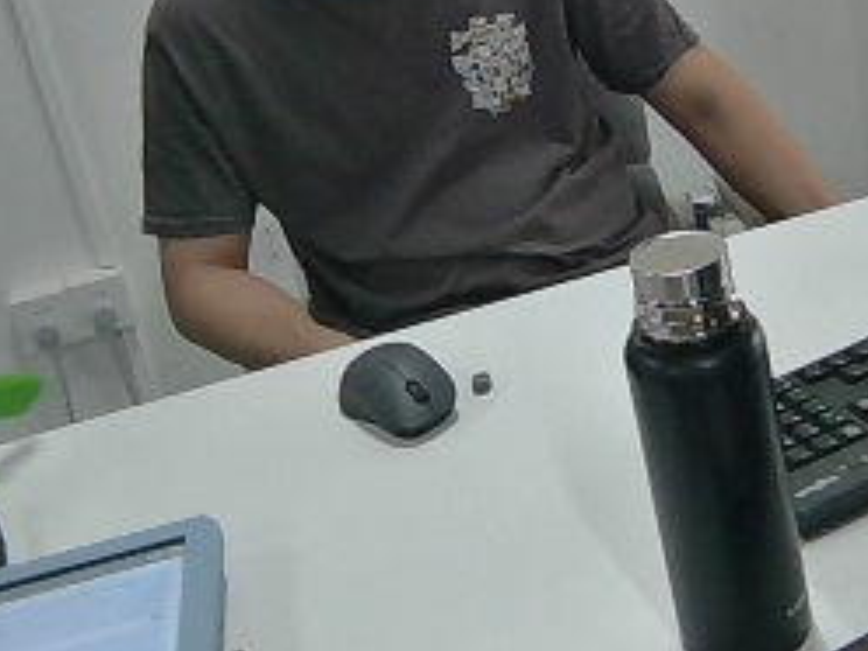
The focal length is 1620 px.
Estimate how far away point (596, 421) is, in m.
1.084
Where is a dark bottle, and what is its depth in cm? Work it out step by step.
Position in the image: (694, 337)
Edges: (646, 461), (773, 439)
Size in the image = √((773 − 646)² + (461 − 439)²) = 129 px
True size ≈ 6.3 cm
Distance = focal length × true size / size in the image = 1620 × 6.3 / 129 = 79.1 cm
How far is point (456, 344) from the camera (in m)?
1.223
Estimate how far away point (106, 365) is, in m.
2.467
